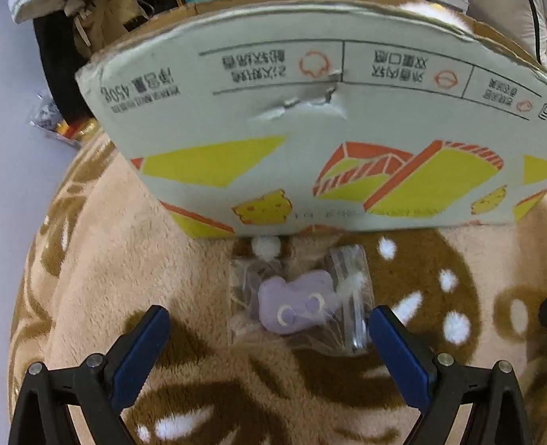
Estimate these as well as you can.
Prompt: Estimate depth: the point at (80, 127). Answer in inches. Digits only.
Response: 25.4

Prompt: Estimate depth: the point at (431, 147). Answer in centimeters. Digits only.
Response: 7.1

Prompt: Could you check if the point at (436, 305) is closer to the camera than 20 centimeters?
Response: Yes

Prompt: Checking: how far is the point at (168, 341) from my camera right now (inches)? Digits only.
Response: 4.5

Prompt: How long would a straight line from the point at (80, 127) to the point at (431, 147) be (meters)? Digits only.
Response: 1.012

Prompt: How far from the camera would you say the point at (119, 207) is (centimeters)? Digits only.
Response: 16.7

